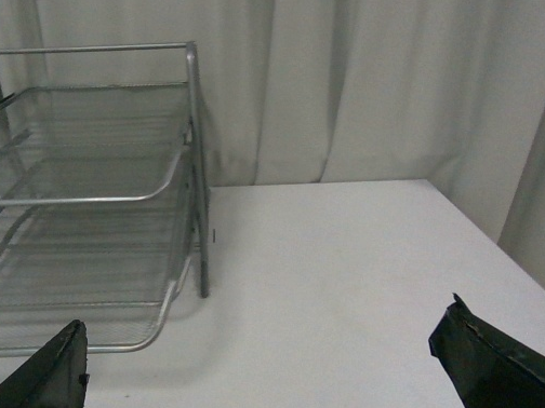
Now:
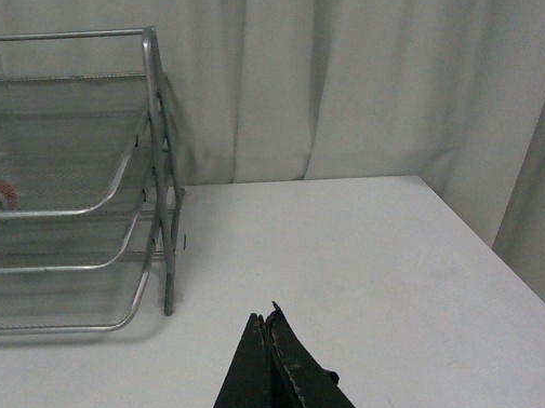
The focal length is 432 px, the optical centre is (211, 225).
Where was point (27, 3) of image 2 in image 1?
[77, 19]
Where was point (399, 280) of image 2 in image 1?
[412, 269]
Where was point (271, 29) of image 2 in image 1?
[295, 44]
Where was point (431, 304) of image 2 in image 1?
[442, 290]
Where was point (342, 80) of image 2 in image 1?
[358, 90]
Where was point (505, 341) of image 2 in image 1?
[509, 322]
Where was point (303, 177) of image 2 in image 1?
[319, 180]
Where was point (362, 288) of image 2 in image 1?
[379, 276]
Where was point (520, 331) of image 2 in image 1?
[522, 314]
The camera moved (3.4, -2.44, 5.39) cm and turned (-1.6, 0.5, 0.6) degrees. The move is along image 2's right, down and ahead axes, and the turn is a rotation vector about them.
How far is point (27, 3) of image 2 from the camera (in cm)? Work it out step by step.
In image 1: (77, 19)
Lens distortion: small
With the camera's turn undone = (77, 19) rotated by (1.6, -0.5, -0.6) degrees = (69, 5)
Disparity in x = 69 - 27 = 42 px
Pixels from centre = 69 - 211 = -142 px
Depth = (focal length × move right - pixels from centre × move ahead) / disparity = (432 × 3.4 - (-142) × 5.39) / 42 = (1468.8 - (-765.38)) / 42 = 2234.18 / 42 = 53.2 cm
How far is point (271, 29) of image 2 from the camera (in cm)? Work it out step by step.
In image 1: (295, 44)
Lens distortion: small
With the camera's turn undone = (295, 44) rotated by (1.6, -0.5, -0.6) degrees = (290, 29)
Disparity in x = 290 - 271 = 19 px
Pixels from centre = 290 - 211 = 79 px
Depth = (focal length × move right - pixels from centre × move ahead) / disparity = (432 × 3.4 - 79 × 5.39) / 19 = (1468.8 - 425.81) / 19 = 1042.99 / 19 = 54.9 cm
